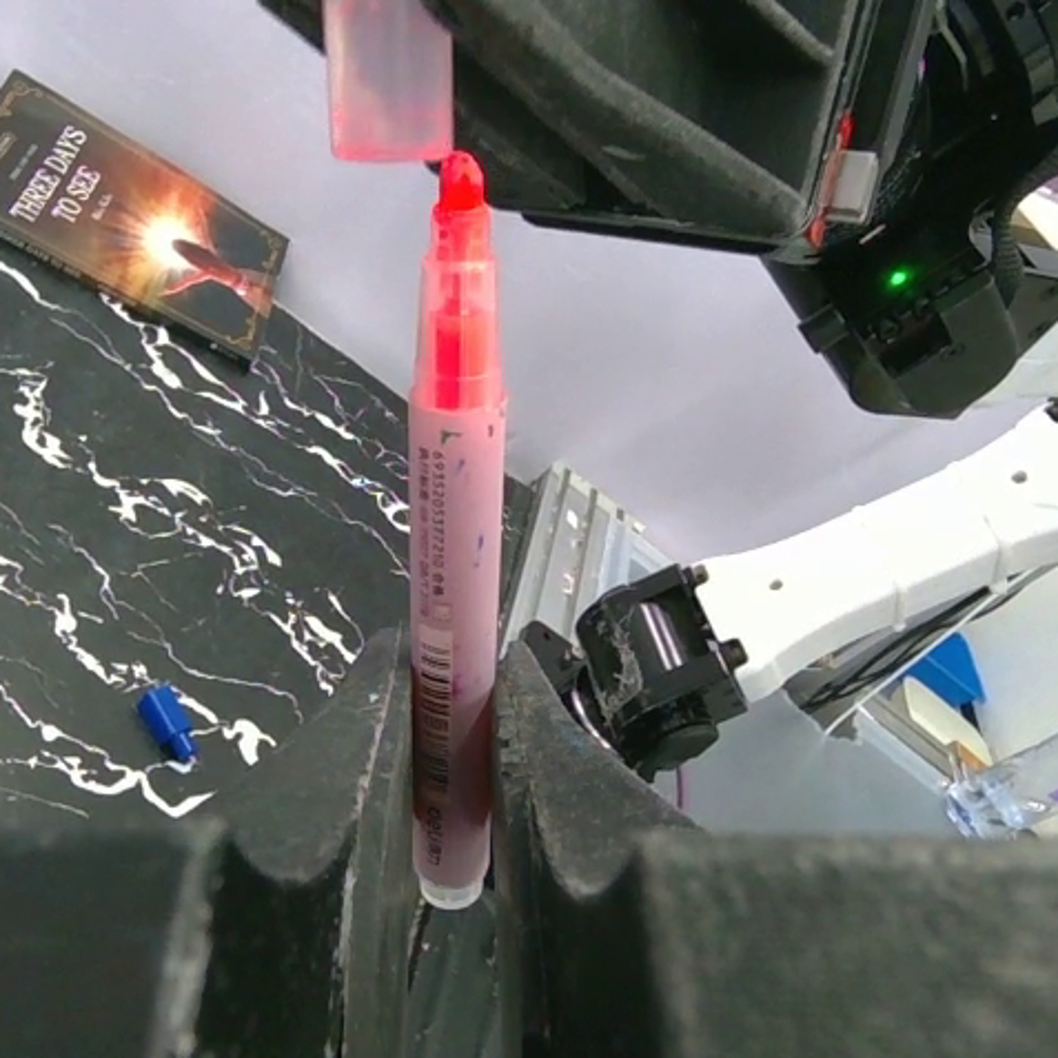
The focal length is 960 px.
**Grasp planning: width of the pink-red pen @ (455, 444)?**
Just about 11 mm.

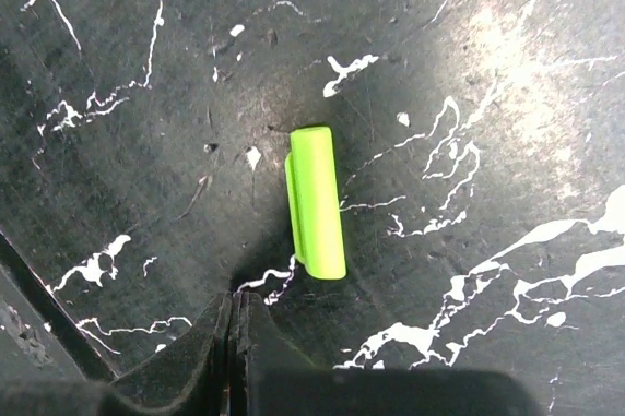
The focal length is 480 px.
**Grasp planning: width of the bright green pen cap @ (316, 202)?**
Just about 15 mm.

